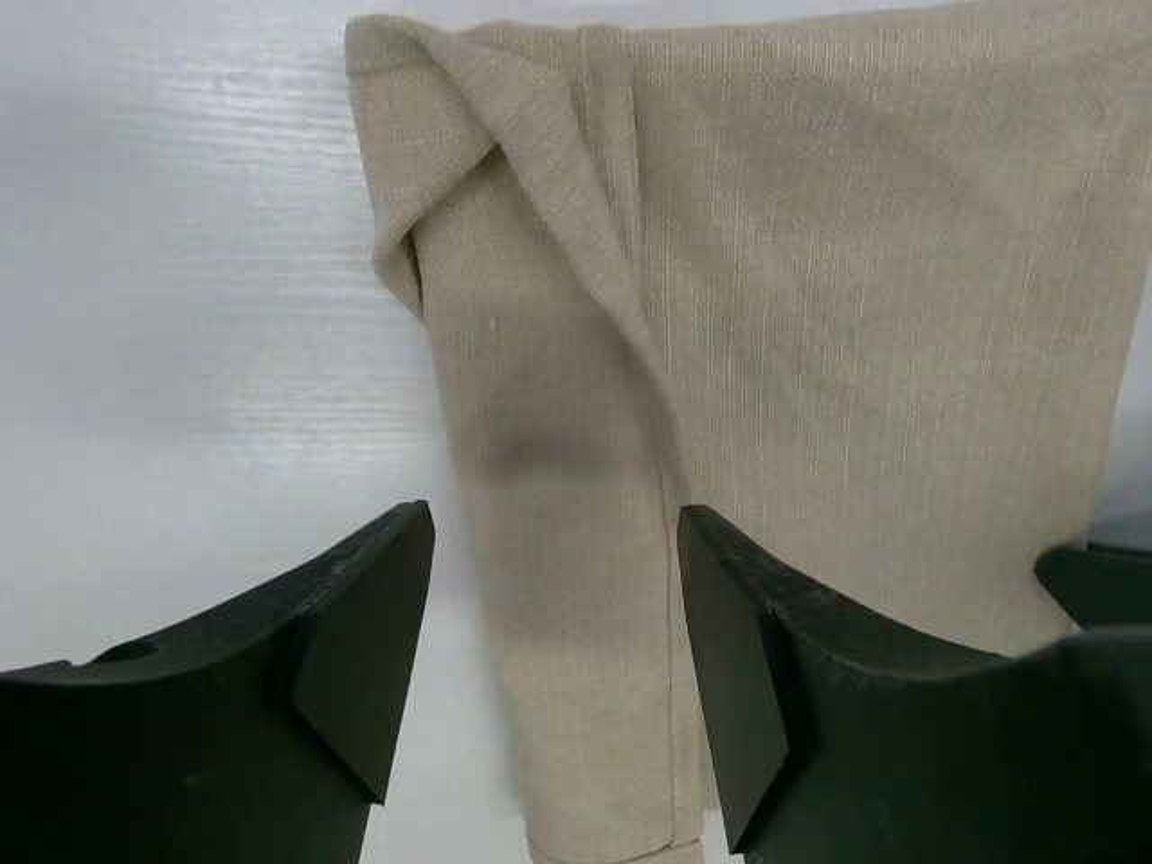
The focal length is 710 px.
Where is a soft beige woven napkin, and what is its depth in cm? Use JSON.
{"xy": [801, 278], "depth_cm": 18.8}
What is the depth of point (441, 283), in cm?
17.6
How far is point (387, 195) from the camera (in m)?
0.160
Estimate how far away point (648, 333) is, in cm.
18.6
